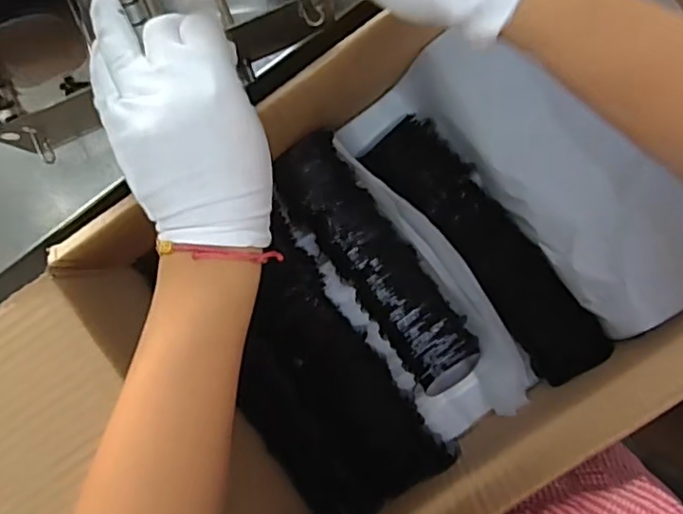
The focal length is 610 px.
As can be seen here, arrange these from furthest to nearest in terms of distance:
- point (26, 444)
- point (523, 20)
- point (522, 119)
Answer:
point (522, 119) → point (26, 444) → point (523, 20)

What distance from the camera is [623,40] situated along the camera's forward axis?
0.267 m

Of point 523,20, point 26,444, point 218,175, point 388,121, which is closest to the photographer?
point 523,20

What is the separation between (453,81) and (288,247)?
0.179m

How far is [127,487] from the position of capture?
283 millimetres

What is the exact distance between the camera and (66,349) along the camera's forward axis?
36.6 centimetres

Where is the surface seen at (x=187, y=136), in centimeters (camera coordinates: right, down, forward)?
(-7.7, -6.0, 30.3)

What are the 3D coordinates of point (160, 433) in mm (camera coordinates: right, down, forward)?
(-88, 86, 295)

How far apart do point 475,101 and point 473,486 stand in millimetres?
275

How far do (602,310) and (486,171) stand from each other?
0.451 feet

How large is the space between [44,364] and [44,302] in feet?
0.123

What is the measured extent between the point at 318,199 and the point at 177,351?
21.0 cm

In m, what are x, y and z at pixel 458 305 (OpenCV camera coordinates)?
(0.094, 0.039, 0.491)

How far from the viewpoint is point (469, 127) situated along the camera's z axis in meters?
0.470

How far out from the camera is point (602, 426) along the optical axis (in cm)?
37.2

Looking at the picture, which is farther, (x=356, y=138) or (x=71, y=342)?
(x=356, y=138)

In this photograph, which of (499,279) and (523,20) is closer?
(523,20)

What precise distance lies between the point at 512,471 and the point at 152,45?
330mm

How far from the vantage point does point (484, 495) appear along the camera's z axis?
381mm

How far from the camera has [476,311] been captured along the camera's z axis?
18.79 inches

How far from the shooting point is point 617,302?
0.449 metres

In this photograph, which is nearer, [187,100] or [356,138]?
[187,100]

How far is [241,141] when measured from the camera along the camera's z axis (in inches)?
12.23
